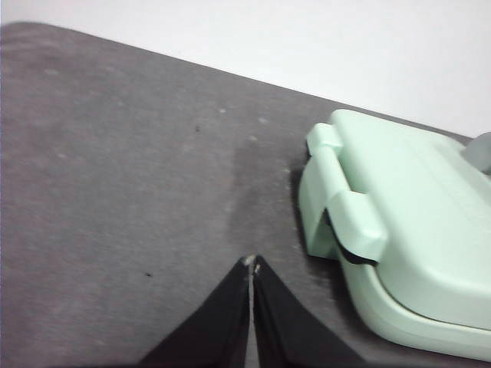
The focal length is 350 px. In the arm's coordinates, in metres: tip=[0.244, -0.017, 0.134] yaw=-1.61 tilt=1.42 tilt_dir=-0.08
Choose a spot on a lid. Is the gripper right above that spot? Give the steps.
Lid: at (428, 197)
Where the gripper would land: below the picture
Gap right in the picture ≈ 0.141 m
Gap up in the picture ≈ 0.132 m
Picture right, in the arm's axes = (cos(yaw), sin(yaw)) = (cos(-1.61), sin(-1.61)) = (-0.039, -0.999)
Picture up, in the arm's axes = (-sin(yaw), cos(yaw)) = (0.999, -0.039)
Move = gap right * picture right + gap up * picture up = 0.141 * (-0.039, -0.999) + 0.132 * (0.999, -0.039) = (0.126, -0.146) m
Goal = tip + move = (0.244, -0.017) + (0.126, -0.146) = (0.370, -0.163) m
Distance to move = sqrt(0.126^2 + (-0.146)^2) = 0.193 m
Lined up (within 0.02 m)? 0.193 >= 0.02, so no
